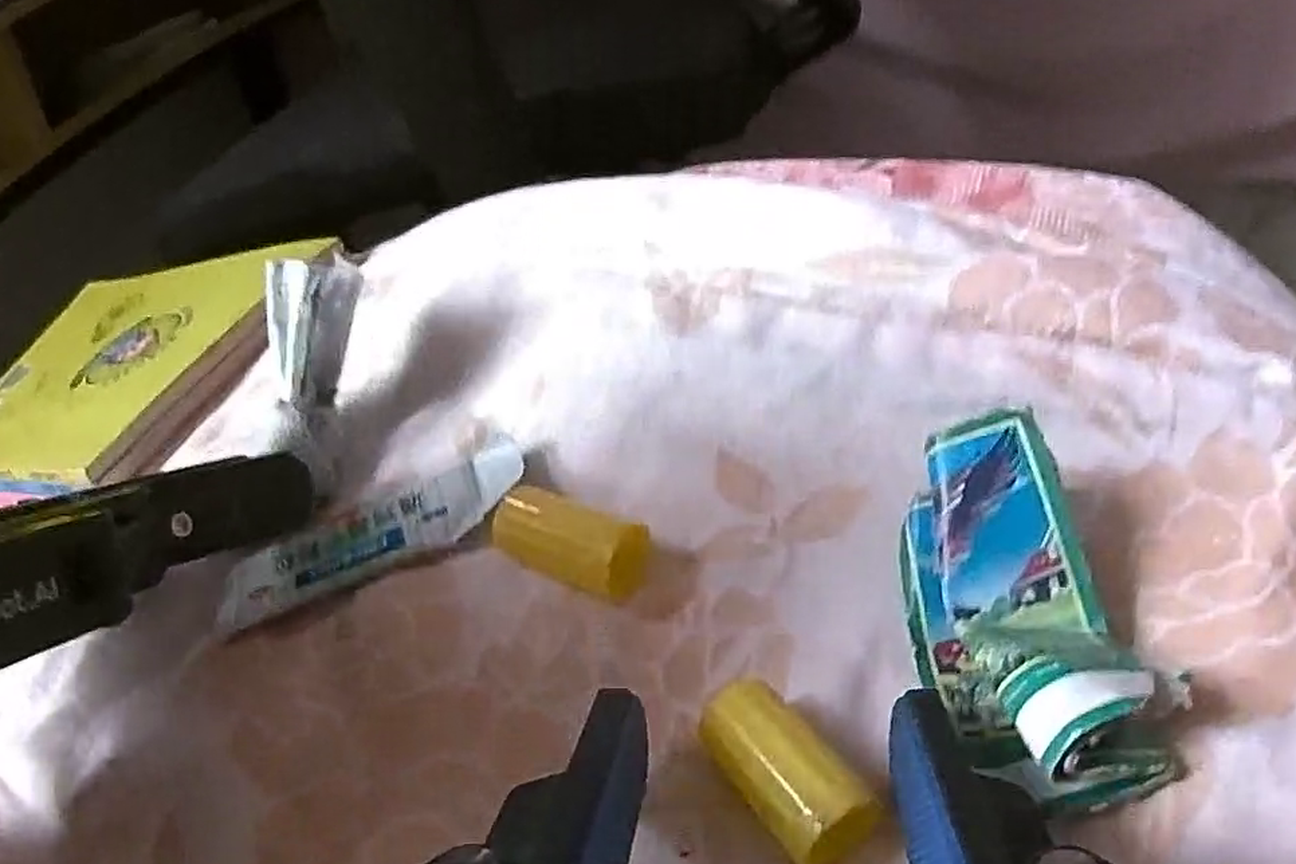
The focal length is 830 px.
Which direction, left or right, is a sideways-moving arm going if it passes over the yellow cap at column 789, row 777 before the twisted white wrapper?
left

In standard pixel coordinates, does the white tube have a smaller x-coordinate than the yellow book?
no

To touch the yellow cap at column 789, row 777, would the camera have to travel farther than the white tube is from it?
no

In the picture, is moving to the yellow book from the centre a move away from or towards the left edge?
towards

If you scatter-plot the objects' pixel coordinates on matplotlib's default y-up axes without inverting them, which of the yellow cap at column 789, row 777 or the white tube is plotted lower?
the white tube

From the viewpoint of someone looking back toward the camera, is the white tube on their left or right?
right

